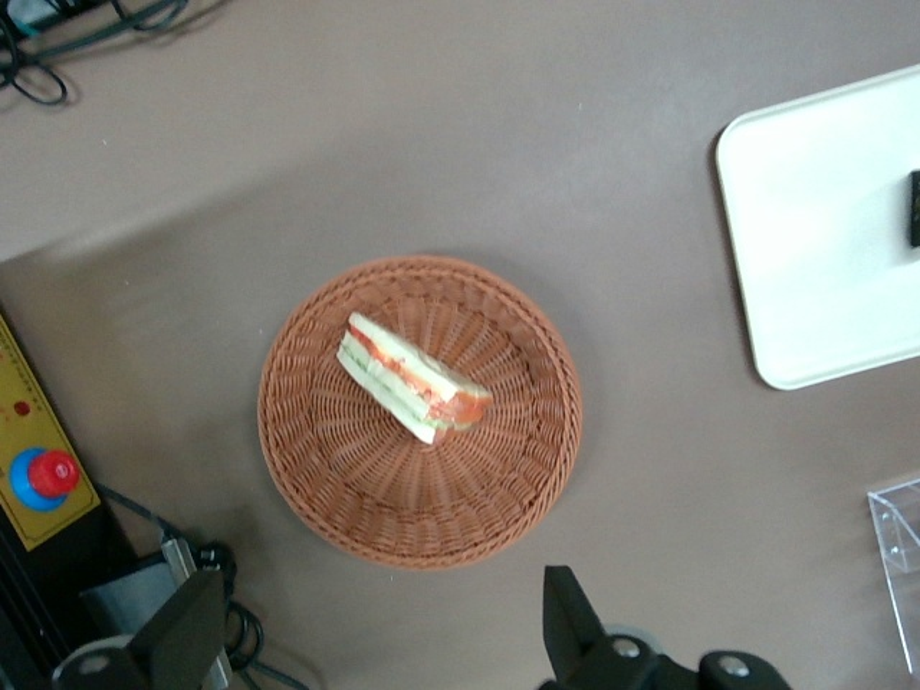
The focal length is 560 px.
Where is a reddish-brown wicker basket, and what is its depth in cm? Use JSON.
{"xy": [394, 499], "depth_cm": 55.7}
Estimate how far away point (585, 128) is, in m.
0.524
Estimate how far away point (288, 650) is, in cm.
59.4
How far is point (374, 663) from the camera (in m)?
0.597
